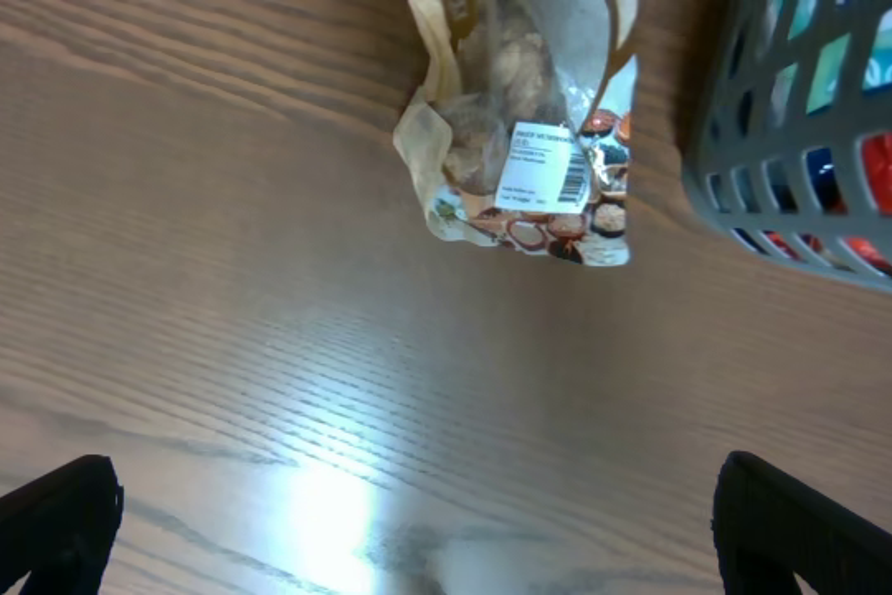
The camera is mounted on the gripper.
**Question:** How far back from the lens is the white sticker?
**Answer:** I'd estimate 252 mm.

**Question:** Is the gripper's aim off the white sticker by no more than 40 mm? True or false?
**Answer:** false

